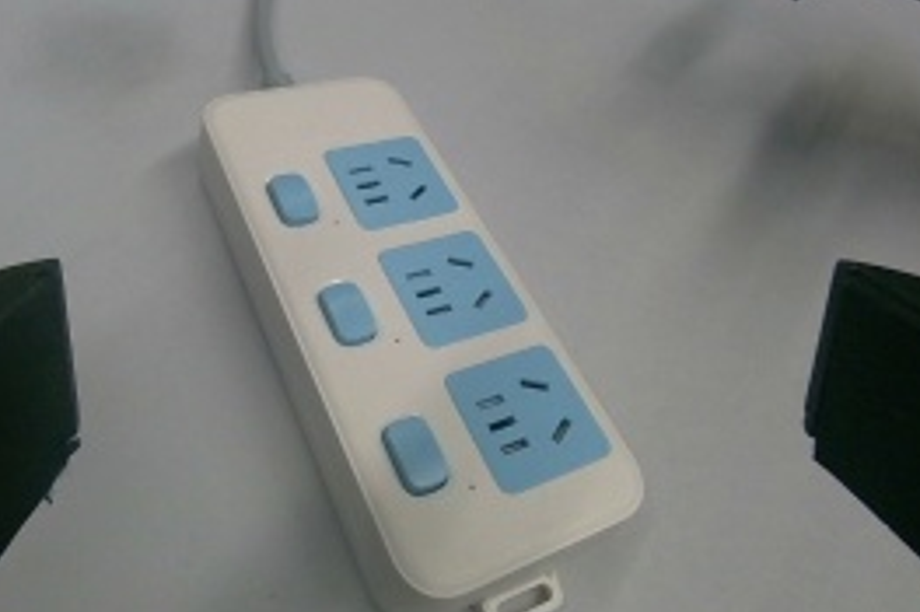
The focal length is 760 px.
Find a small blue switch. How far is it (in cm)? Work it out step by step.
Position in the image: (411, 438)
Endpoints: (399, 419), (431, 490)
Apparent span = √((431 - 399)² + (490 - 419)²) = 78 px
Physical span ≈ 1.8 cm
Depth = focal length × physical span / apparent span = 760 × 1.8 / 78 = 17.5 cm
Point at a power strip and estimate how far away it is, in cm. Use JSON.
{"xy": [470, 452], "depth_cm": 18.2}
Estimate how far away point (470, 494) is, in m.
0.17
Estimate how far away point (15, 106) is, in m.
0.27
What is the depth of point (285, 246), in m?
0.21
